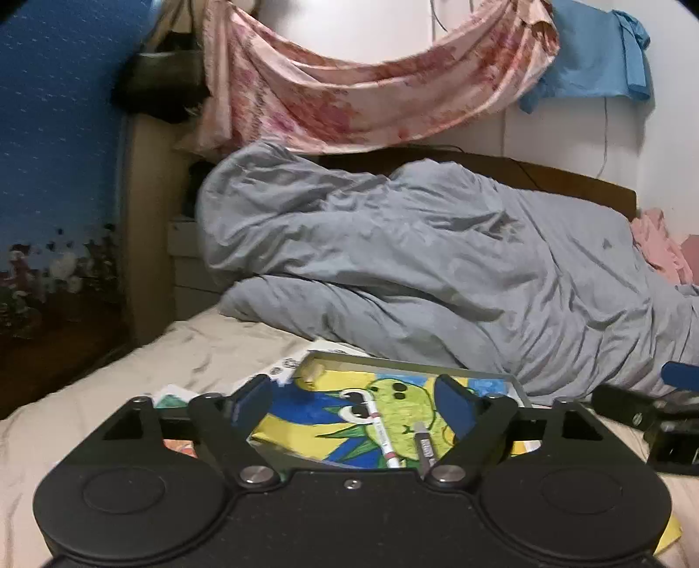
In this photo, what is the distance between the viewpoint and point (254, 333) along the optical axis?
0.66 metres

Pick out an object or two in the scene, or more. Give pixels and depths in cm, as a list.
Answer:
- beige sheet (131,367): 45.2 cm
- white pen (385,437): 37.5 cm

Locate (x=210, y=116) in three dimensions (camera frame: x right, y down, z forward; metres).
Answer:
(-0.546, -0.696, 1.019)

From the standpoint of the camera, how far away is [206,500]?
0.05m

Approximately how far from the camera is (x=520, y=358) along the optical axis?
0.49 m

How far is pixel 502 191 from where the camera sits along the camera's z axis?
839 millimetres

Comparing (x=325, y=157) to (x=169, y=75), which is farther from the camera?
(x=325, y=157)

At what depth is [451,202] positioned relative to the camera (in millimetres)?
727

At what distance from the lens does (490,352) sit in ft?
1.70

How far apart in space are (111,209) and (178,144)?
394 millimetres

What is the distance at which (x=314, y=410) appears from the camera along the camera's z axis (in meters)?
0.43

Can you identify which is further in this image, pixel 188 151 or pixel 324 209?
pixel 188 151

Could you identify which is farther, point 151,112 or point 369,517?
point 151,112

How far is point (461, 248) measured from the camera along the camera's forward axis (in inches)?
23.79

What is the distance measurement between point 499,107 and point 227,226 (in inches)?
43.22

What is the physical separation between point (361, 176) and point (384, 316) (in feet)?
1.60

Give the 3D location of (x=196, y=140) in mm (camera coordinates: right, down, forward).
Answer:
(-606, -609, 1045)

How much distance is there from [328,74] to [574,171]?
1094mm
